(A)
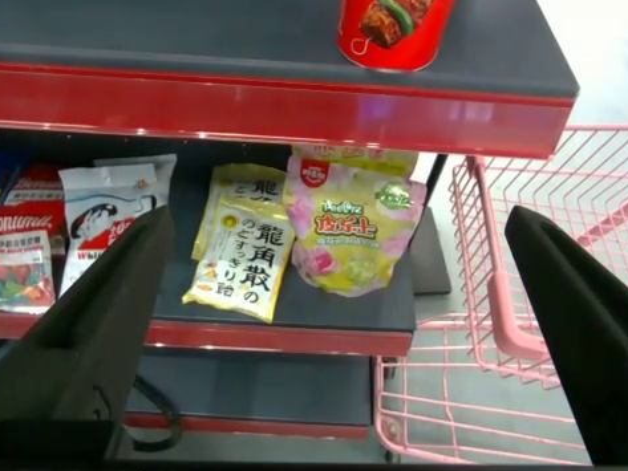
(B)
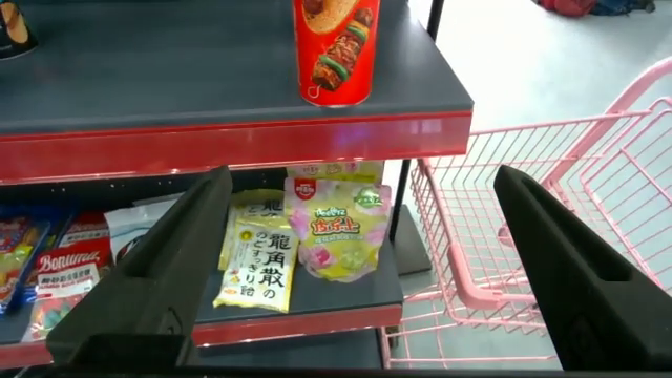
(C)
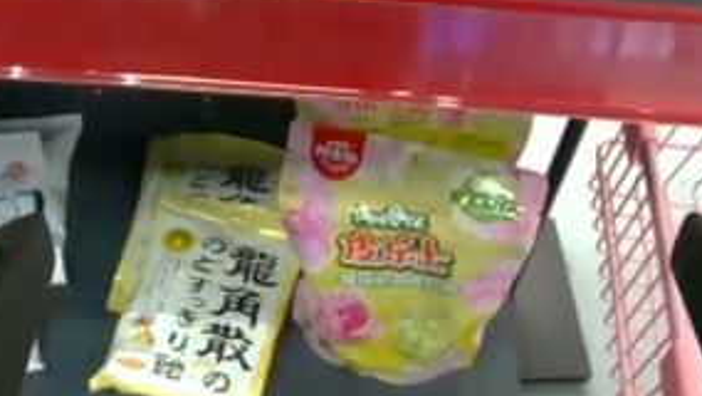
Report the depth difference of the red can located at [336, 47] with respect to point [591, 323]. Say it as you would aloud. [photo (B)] Nine inches
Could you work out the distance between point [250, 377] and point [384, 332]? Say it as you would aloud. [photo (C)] Four inches
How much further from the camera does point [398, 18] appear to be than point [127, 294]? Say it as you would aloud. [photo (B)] Fifteen inches
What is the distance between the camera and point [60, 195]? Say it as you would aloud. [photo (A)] Twenty-six inches
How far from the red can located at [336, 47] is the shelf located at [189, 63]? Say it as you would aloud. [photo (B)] Seven inches
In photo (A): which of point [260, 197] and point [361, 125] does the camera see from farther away Point [260, 197]
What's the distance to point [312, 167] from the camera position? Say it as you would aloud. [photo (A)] Twenty-one inches
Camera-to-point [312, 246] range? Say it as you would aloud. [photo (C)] Twenty-two inches
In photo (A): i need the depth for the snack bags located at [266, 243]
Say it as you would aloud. Twenty-five inches
